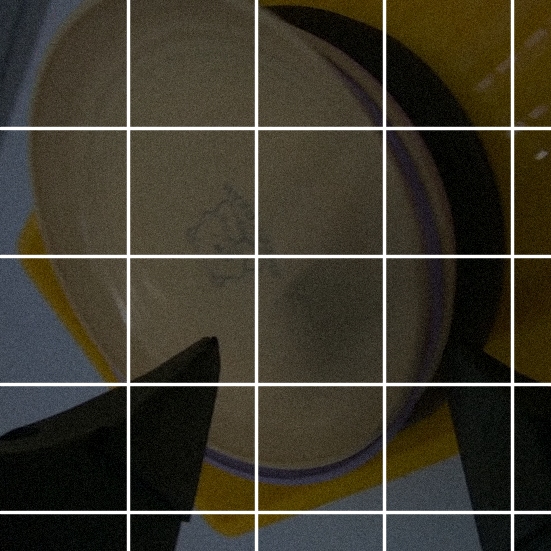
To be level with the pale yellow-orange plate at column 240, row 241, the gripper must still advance 6.0 cm.
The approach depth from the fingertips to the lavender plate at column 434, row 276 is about 2.1 cm.
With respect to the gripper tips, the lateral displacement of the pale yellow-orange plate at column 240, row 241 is 4.0 cm to the left.
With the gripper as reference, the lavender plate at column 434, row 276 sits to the right.
